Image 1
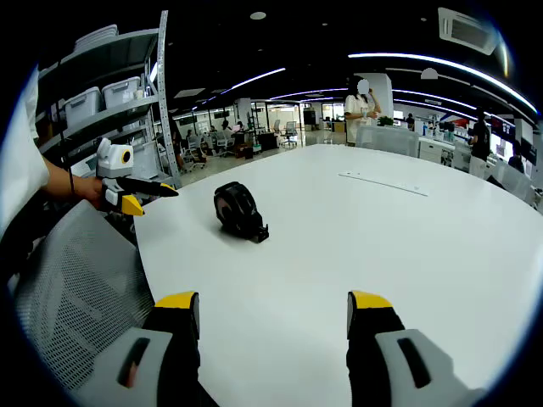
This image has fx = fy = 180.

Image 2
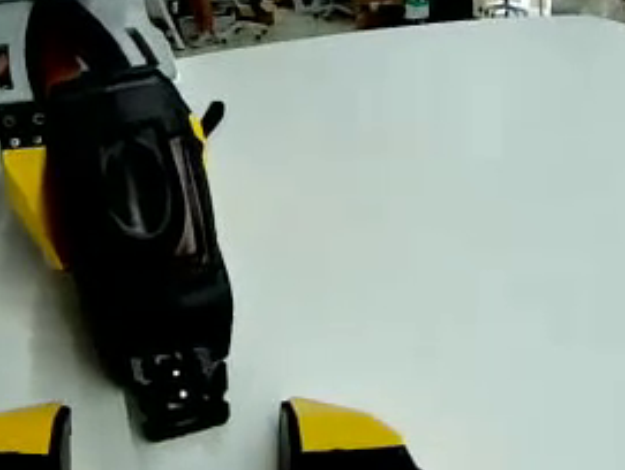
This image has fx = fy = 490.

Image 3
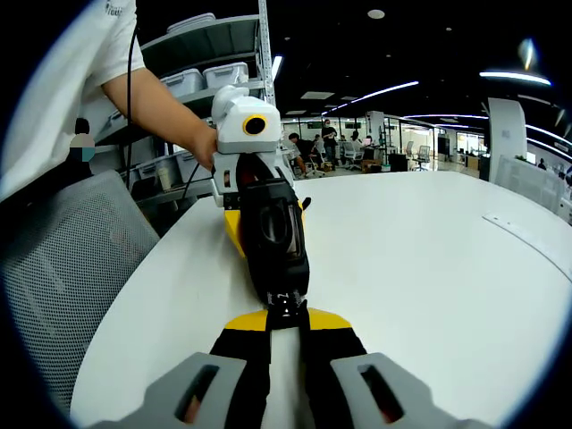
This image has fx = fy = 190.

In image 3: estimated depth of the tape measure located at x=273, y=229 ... 12.3cm
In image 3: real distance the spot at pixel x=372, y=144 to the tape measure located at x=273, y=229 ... 569.3cm
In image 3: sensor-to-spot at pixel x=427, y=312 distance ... 10.0cm
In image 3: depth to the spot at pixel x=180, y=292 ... 15.1cm
